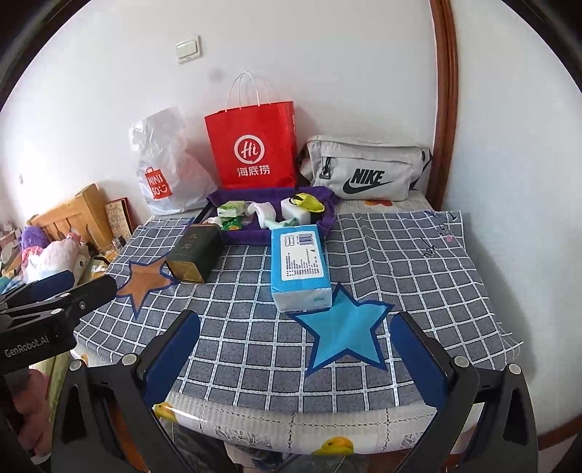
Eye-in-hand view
1. Would pixel (213,240) be more than 80 centimeters from the camera in this shot?
No.
2. Now find how far pixel (213,240) is from pixel (457,201). I need it in cm. Roughly is fine.
It comes to 72 centimeters.
3. Estimate depth: pixel (451,237). I need it in cm. Roughly is fine.
45 centimeters, roughly.
4. Calculate the distance from pixel (185,215) to pixel (367,338). I need it in cm. Roughly is fine.
I get 59 centimeters.
